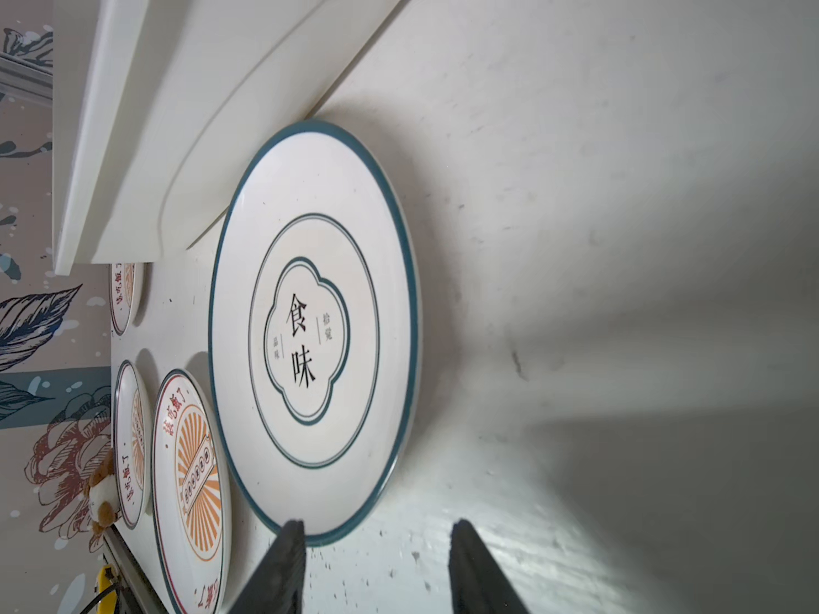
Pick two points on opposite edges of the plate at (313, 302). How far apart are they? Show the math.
Physical size: about 16.7 cm
Edge pixels: (314, 121), (314, 544)
Size in pixels = 544 - 121 = 423 px
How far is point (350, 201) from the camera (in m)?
0.162
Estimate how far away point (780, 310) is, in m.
0.072
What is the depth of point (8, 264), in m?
0.614
